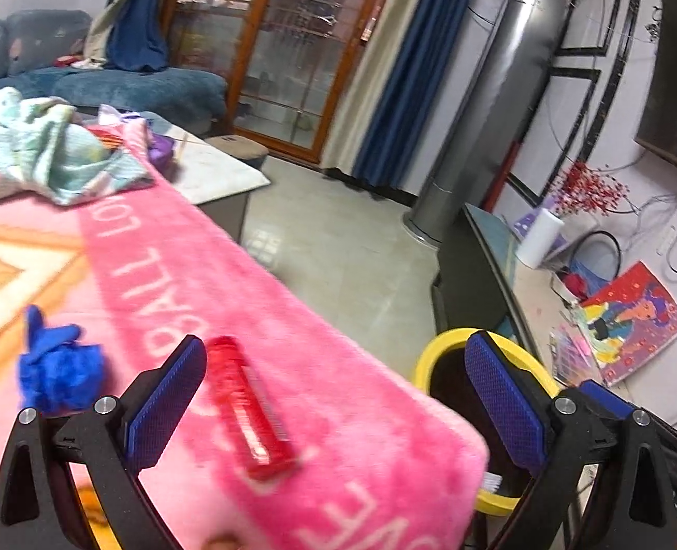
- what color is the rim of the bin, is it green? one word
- yellow
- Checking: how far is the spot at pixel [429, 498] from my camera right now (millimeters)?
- 175 millimeters
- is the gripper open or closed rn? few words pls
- open, jaws wide apart
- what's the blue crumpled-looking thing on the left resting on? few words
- on the pink blanket
